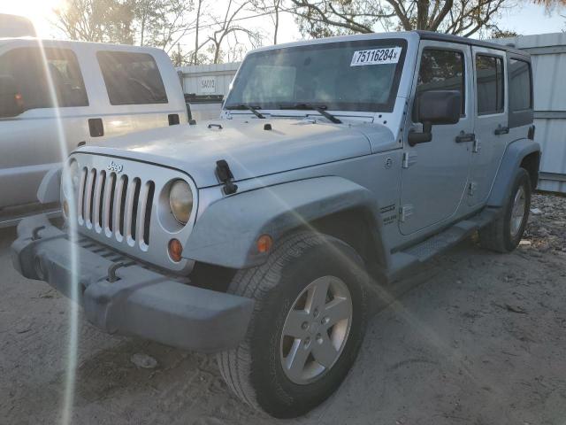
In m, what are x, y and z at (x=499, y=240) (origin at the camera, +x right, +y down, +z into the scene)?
(2.07, 0.27, 4.59)

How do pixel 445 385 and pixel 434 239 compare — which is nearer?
pixel 445 385

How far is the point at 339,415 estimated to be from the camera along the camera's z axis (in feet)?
7.94

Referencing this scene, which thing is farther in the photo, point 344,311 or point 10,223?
point 10,223

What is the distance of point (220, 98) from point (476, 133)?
4.02 m

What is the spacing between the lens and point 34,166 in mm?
4699

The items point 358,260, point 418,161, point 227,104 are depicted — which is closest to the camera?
point 358,260

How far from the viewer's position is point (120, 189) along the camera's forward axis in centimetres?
235

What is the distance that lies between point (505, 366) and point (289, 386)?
57.2 inches

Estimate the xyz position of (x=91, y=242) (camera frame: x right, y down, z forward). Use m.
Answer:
(-1.04, 0.16, 2.59)

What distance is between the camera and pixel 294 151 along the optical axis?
2438mm

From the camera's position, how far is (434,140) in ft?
10.8

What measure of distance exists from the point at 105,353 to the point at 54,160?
2660mm

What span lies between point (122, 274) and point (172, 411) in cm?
85

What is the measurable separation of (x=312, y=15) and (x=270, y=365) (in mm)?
16479

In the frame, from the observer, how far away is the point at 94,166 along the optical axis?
2574mm

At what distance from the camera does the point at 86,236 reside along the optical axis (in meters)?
2.66

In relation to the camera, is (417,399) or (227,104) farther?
(227,104)

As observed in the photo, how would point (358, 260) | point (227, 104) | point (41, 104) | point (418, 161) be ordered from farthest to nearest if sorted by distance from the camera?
point (41, 104) → point (227, 104) → point (418, 161) → point (358, 260)

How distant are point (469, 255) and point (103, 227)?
11.9ft

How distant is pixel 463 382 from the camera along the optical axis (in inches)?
107

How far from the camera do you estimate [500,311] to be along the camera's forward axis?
3609 millimetres

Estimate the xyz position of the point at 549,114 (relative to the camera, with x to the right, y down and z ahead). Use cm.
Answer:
(435, -159, 782)
